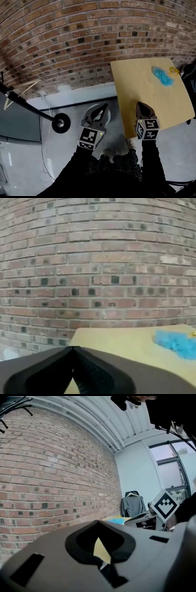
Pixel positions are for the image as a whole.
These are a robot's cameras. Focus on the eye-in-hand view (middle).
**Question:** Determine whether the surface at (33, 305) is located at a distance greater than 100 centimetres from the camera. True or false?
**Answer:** False

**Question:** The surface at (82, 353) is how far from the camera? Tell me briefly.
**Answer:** Approximately 9.6 centimetres.

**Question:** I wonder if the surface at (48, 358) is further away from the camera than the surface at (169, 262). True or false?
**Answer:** False

